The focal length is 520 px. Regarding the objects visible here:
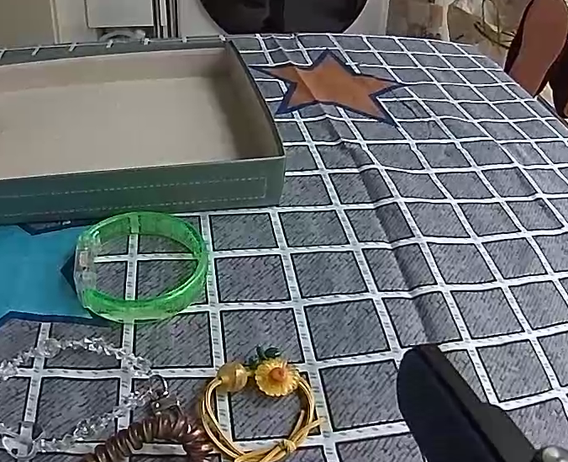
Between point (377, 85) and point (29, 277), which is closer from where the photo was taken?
point (29, 277)

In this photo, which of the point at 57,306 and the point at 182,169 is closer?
the point at 57,306

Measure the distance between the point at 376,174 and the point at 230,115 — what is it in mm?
132

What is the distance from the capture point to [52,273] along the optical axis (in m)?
0.265

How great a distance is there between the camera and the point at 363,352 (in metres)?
0.247

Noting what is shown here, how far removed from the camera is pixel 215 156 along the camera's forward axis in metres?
0.364

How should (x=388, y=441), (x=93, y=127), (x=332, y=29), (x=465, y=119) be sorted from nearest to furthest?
(x=388, y=441) → (x=93, y=127) → (x=465, y=119) → (x=332, y=29)

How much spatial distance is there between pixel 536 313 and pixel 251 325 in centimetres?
16.7

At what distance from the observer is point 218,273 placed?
11.04 inches

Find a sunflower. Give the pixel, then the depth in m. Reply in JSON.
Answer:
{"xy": [264, 416], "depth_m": 0.217}

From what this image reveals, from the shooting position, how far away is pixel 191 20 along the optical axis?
1.319m

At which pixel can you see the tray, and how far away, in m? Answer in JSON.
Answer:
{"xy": [66, 188], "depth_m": 0.284}

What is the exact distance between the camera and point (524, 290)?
28.9 cm

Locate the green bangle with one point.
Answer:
[142,268]

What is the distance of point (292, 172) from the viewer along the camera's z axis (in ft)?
1.186

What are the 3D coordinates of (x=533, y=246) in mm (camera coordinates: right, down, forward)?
(171, 12, 323)

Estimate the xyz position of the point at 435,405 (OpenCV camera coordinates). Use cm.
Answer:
(3.0, 3.3, 9.3)

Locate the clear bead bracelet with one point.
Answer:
[58, 399]

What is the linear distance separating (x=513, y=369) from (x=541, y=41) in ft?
2.812

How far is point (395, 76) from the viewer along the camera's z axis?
1.696 feet

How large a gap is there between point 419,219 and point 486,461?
265 mm
